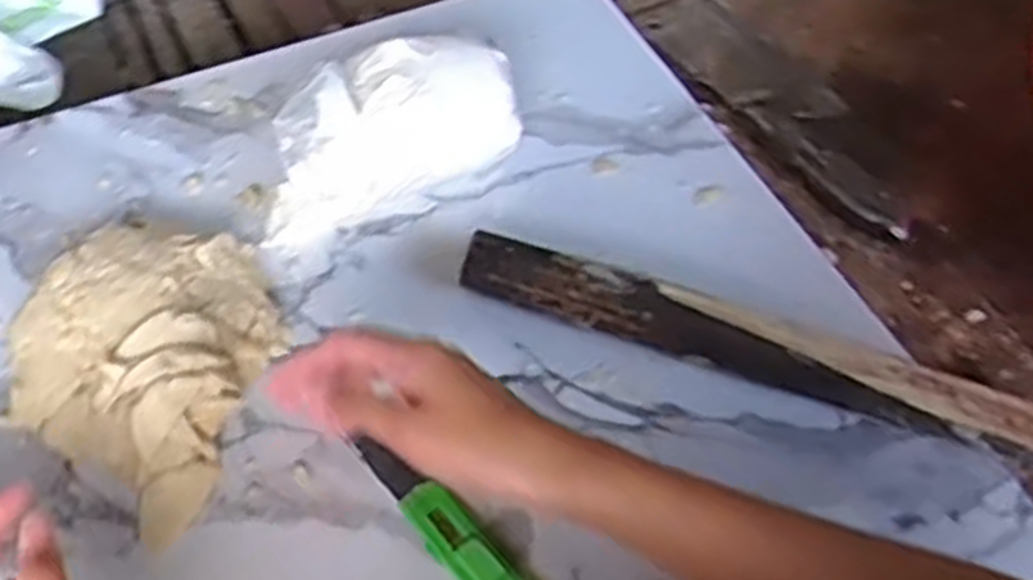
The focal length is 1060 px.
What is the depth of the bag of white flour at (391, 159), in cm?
64.4
